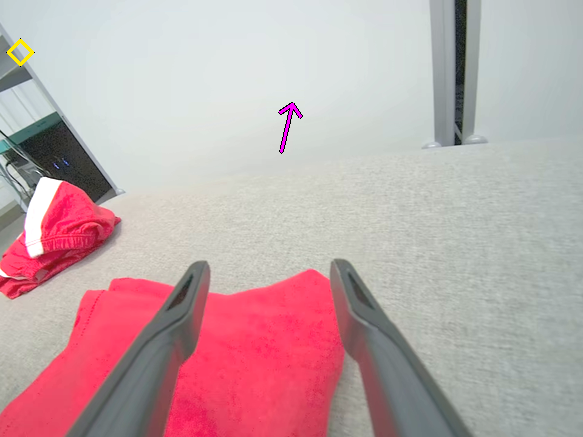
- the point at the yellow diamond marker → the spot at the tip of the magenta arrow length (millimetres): 747
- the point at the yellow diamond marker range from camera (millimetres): 699
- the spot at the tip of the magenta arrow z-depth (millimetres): 604
